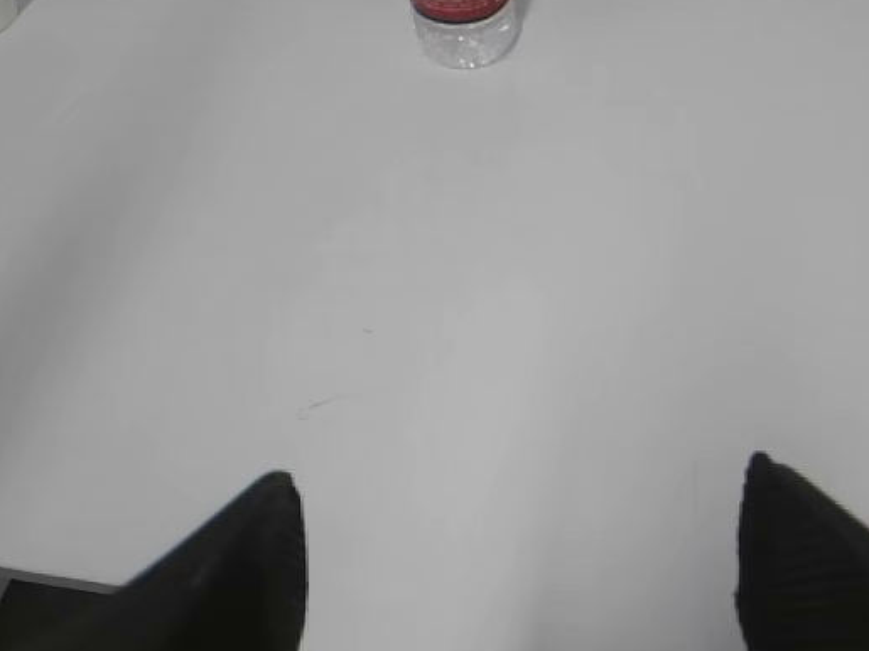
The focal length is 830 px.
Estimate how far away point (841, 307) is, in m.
0.407
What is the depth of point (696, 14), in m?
0.542
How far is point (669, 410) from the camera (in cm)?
37.9
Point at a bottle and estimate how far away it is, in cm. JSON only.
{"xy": [466, 17], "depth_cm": 49.4}
